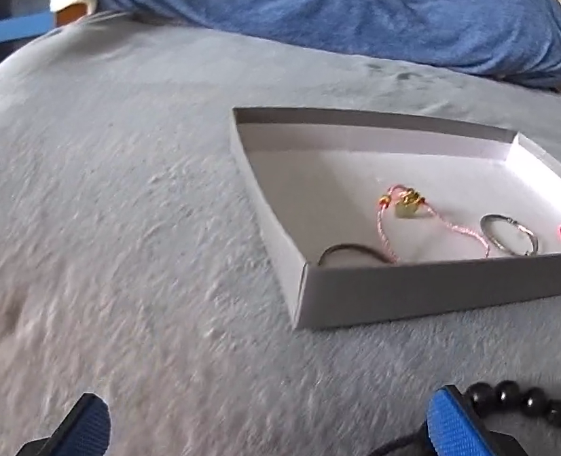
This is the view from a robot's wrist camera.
The scene depth at the spot at (494, 292) is 19.5 cm.
Of the two, the spot at (466, 172) and the spot at (480, 364), the farther is the spot at (466, 172).
Along the camera's viewing axis, the spot at (183, 418) is 13.6 cm out.
Relative to the camera, the spot at (294, 94) sits at a depth of 48.0 cm.
The photo places the spot at (14, 281) at a depth of 17.9 cm.
The distance of the spot at (294, 94) from the spot at (55, 406) is about 42.7 cm.
Looking through the camera, the spot at (55, 406) is about 13.0 cm away.
